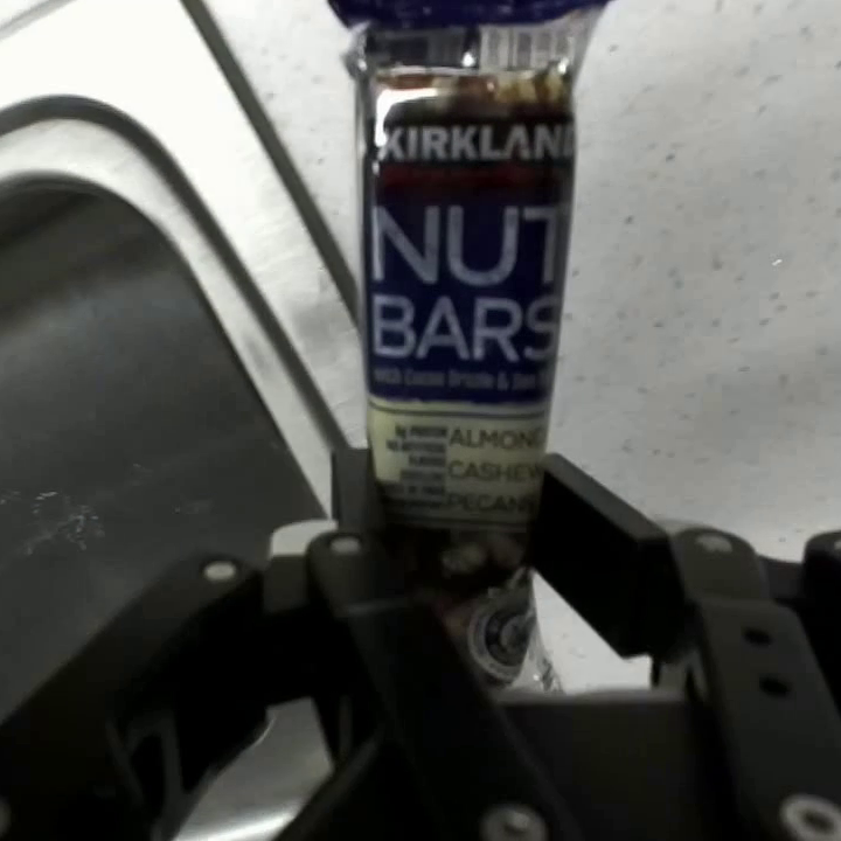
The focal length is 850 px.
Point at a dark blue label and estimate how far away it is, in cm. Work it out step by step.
Position in the image: (460, 284)
Edges: (462, 401), (465, 202)
Span in the image = √((465 - 462)² + (401 - 202)²) = 199 px
True span ≈ 3.2 cm
Depth = focal length × true span / span in the image = 850 × 3.2 / 199 = 13.7 cm
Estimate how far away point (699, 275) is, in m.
0.274
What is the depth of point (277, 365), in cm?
30.5
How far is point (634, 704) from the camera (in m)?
0.094
